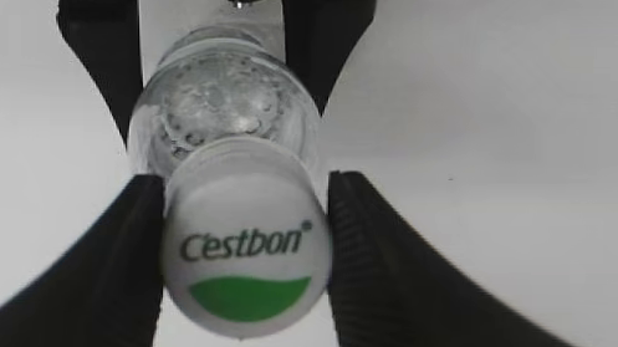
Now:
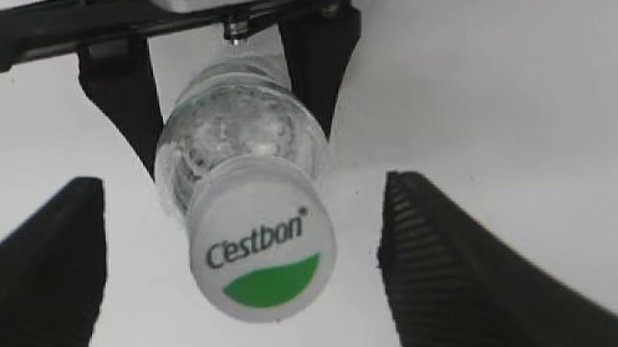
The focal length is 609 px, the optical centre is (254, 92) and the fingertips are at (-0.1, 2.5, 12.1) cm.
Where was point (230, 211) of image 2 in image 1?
[220, 201]
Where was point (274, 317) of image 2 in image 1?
[238, 334]
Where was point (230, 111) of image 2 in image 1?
[217, 79]
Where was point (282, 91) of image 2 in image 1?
[281, 66]
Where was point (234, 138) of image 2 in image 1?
[215, 107]
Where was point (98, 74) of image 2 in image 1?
[80, 16]
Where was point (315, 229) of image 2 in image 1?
[313, 248]
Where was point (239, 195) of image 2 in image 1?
[234, 187]
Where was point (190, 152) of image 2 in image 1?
[168, 116]
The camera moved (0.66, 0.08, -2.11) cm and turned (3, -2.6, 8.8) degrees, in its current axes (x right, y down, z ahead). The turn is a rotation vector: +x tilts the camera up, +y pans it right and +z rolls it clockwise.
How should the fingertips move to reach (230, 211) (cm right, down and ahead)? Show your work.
In image 1: (220, 201)
Lens distortion: small
With the camera's turn undone = (220, 201) rotated by (-3, 2.6, -8.8) degrees = (267, 236)
Disparity in x = 267 - 230 = 37 px
Pixels from centre = 267 - 254 = 13 px
Depth = (focal length · move right - pixels from centre · move ahead) / disparity = (609 · 0.66 - 13 · (-2.11)) / 37 = (401.94 - (-27.43)) / 37 = 429.37 / 37 = 11.6 cm
Right of the camera = (x - centre x) · depth / focal length = (230 - 254) · 11.6 / 609 = -0.5 cm
Down from the camera = (y - centre y) · depth / focal length = (211 - 92) · 11.6 / 609 = 2.3 cm
Offset = (right, down, depth) - fingertips = (-0.5, 2.3, 11.6) - (-0.1, 2.5, 12.1) = (-0.4, -0.2, -0.5) cm
Would the fingertips close on that exact spot? yes
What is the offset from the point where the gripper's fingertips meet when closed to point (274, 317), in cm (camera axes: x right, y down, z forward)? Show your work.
In image 1: (238, 334)
Lens distortion: small
With the camera's turn undone = (238, 334) rotated by (-3, 2.6, -8.8) degrees = (306, 369)
Disparity in y = 369 - 317 = 52 px
Pixels from centre = 369 - 92 = 277 px
Depth = (focal length · move down - pixels from centre · move ahead) / disparity = (609 · 0.08 - 277 · (-2.11)) / 52 = (48.72 - (-584.47)) / 52 = 633.19 / 52 = 12.2 cm
Right of the camera = (x - centre x) · depth / focal length = (274 - 254) · 12.2 / 609 = 0.4 cm
Down from the camera = (y - centre y) · depth / focal length = (317 - 92) · 12.2 / 609 = 4.5 cm
Offset = (right, down, depth) - fingertips = (0.4, 4.5, 12.2) - (-0.1, 2.5, 12.1) = (0.5, 2.0, 0.1) cm
Would the fingertips close on that exact spot? no
